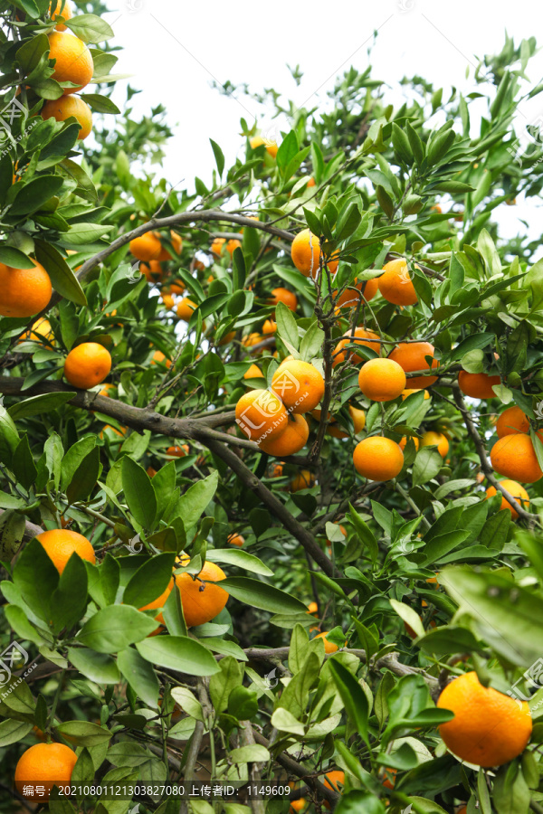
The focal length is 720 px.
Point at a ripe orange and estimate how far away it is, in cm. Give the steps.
Pixel: (483, 723)
Endpoints: (443, 690), (520, 752)
Span in pixels = sqrt((520 - 443)**2 + (752 - 690)**2) = 99 px
Real span ~ 6.7 cm
Depth = focal length * real span / span in pixels = 720 * 6.7 / 99 = 48.7 cm
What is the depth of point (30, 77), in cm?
72.4
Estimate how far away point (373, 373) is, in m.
0.736
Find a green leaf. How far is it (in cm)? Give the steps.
Pixel: (351, 697)
Endpoints: (333, 657), (368, 746)
Span in pixels = sqrt((368 - 333)**2 + (746 - 657)**2) = 96 px
Real span ~ 6.8 cm
Depth = focal length * real span / span in pixels = 720 * 6.8 / 96 = 51.0 cm
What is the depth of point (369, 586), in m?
0.732
